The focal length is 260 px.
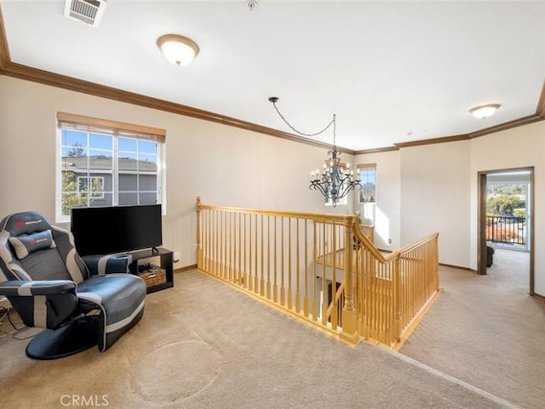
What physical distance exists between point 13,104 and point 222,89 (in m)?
2.17

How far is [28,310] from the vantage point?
5.74 feet

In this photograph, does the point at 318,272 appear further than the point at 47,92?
Yes

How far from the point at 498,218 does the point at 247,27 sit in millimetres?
9742

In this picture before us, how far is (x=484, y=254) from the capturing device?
510 cm

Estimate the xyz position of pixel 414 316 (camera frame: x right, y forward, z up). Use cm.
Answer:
(192, 350, -152)

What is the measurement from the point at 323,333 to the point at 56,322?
2.05 meters

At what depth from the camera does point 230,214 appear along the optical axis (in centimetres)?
386

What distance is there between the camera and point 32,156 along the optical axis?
2679 mm

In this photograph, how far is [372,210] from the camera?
7.30 m

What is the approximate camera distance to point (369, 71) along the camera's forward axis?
2.74 metres

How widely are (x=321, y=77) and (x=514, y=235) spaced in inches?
350

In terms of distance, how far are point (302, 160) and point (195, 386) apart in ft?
16.5

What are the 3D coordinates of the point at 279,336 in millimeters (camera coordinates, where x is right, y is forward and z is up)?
(55, 2185, -1129)

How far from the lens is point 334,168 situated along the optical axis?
13.1 feet

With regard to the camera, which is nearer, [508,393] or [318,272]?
[508,393]

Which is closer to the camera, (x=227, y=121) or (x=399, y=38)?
(x=399, y=38)

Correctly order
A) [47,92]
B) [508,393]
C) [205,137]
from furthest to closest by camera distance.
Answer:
[205,137], [47,92], [508,393]

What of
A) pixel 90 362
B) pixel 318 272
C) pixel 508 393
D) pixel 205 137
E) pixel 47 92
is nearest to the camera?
pixel 90 362

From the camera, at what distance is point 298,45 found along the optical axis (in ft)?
7.48

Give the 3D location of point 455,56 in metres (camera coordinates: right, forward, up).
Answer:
(1.74, 2.46, 1.40)

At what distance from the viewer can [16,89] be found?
2.60 m

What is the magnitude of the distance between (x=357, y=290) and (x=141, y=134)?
3318 mm
